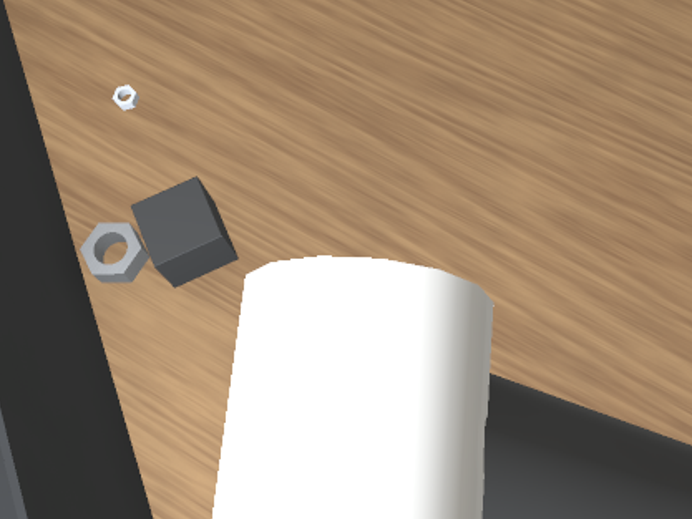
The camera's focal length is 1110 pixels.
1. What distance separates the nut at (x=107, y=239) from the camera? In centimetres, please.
82.5 cm.
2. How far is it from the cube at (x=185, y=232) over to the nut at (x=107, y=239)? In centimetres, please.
8.0 cm.
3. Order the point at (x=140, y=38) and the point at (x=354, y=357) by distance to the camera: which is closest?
The point at (x=354, y=357).
